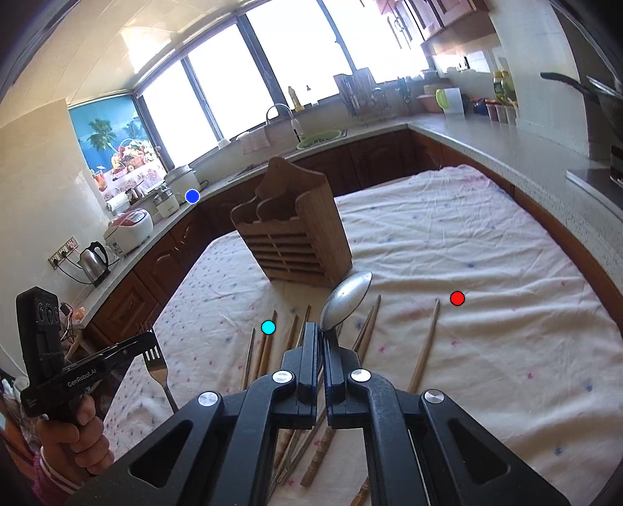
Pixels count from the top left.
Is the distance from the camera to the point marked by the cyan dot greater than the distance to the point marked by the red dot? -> Yes.
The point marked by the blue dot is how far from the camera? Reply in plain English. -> Along the camera's viewing axis, the point marked by the blue dot is 68.0 in out.
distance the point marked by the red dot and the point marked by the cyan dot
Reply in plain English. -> The vector from the point marked by the red dot to the point marked by the cyan dot has a length of 9.6 in.
